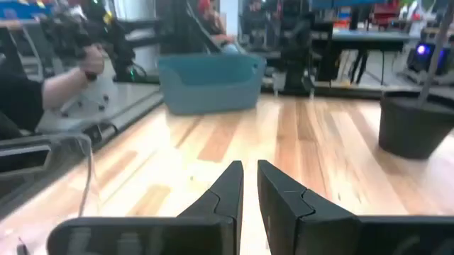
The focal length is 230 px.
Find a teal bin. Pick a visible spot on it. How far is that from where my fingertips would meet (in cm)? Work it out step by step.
Where the fingertips would meet: pixel (249, 167), depth ≈ 10.9 cm
Teal bin: pixel (225, 75), depth ≈ 70.9 cm
Ahead = object depth − fingertip depth = 70.9 − 10.9 = 60.0 cm
Right of the fingertips ≈ -1.6 cm
Down from the fingertips ≈ -18.3 cm
Total distance = √(ahead² + right² + down²) = √(60.0² + (-1.6)² + (-18.3)²) = 62.7 cm
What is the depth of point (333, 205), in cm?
6.4
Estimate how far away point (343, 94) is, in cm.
69.5
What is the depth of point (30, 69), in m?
2.97
